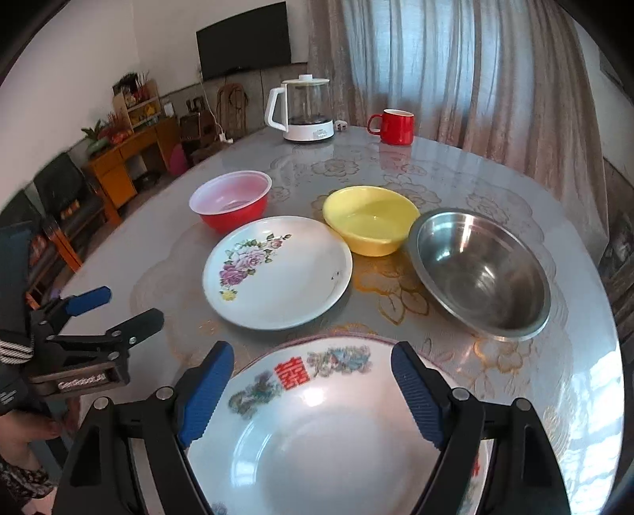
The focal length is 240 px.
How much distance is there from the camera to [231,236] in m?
0.272

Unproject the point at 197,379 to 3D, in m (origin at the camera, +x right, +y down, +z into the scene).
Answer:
(-0.044, 0.040, 0.080)

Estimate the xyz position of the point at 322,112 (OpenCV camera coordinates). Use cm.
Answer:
(2.6, -40.4, 50.1)

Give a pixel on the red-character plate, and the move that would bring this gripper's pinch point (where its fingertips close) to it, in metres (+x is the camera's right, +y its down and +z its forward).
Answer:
[317, 435], offset (0.003, 0.083, 0.025)

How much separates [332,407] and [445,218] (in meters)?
0.232

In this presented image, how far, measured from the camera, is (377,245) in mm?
241

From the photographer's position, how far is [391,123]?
494mm

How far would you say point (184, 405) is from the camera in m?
0.066

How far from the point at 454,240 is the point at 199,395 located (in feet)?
0.950

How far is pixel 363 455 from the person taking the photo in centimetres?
14.1

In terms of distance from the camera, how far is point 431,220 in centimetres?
24.1

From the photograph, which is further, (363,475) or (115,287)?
(115,287)

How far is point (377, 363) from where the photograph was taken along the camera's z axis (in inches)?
6.30

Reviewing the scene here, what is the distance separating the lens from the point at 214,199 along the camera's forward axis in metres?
0.331

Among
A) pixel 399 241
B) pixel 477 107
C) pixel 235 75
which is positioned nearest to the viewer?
pixel 399 241

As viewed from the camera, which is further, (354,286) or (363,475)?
(354,286)

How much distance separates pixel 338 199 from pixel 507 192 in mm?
427

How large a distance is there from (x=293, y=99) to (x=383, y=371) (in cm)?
58.9
